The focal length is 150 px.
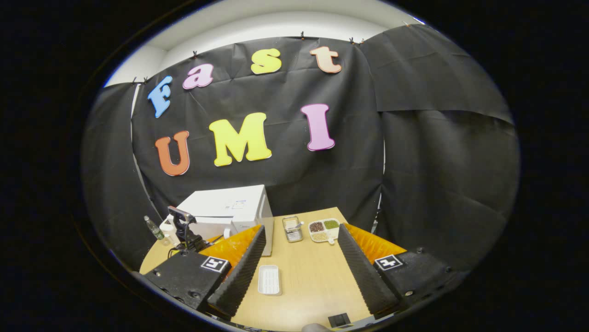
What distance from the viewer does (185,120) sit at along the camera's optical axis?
0.69 m

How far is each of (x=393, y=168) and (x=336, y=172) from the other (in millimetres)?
383

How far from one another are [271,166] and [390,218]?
0.94 m

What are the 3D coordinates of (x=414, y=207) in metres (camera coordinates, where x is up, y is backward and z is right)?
(-0.255, -0.634, 0.687)

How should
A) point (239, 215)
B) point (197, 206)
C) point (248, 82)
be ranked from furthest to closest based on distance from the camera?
1. point (248, 82)
2. point (197, 206)
3. point (239, 215)

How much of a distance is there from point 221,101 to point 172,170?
633mm

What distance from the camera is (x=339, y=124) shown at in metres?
0.82

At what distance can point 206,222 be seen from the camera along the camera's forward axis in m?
0.43

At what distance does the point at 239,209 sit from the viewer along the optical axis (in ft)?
1.64

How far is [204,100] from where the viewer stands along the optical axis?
0.70m

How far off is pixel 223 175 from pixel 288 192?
42.7 centimetres

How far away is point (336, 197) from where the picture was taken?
94.3cm

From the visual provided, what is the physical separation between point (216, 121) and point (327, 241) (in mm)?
944

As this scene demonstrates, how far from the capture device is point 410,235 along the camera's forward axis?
636 millimetres

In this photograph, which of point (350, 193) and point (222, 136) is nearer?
point (222, 136)

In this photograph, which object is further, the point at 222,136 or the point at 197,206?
the point at 222,136

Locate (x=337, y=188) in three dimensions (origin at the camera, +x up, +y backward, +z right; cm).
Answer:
(-14.0, -92.5, 26.3)

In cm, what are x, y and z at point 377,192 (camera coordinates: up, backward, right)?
(-19.3, -95.8, 58.4)

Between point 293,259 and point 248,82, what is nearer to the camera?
point 293,259

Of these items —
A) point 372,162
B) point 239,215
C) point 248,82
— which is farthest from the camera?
point 372,162

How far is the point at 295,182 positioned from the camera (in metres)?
0.89

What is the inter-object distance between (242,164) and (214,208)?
38.8 cm

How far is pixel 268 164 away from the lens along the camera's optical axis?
0.85 metres
